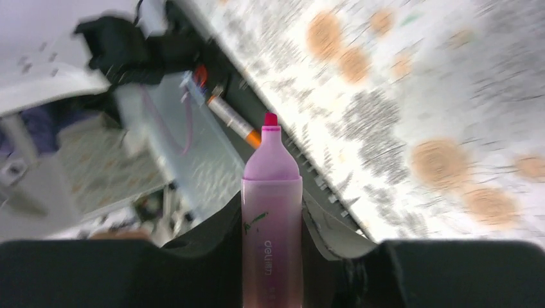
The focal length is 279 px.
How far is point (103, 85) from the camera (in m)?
0.353
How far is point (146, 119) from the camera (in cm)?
83.7
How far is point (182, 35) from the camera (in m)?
0.420
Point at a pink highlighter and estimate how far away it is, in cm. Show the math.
Position in the image: (271, 218)
Edges: (242, 210), (301, 210)
Apparent size = 301 − 242 = 59 px
True size ≈ 2.3 cm
Depth = focal length × true size / apparent size = 279 × 2.3 / 59 = 10.9 cm
